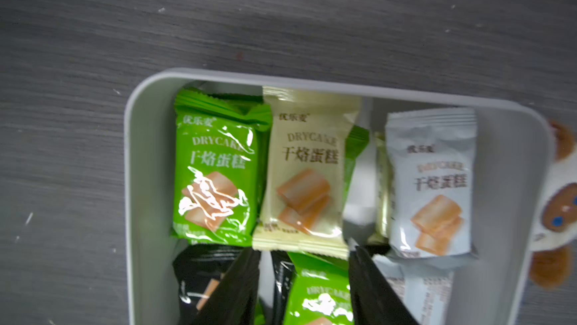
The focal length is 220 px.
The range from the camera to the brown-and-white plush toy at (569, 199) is 126 millimetres.
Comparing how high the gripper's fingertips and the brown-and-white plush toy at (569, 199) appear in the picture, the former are lower.
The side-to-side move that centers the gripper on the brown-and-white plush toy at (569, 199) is 145 millimetres right.
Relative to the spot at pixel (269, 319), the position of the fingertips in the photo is higher.
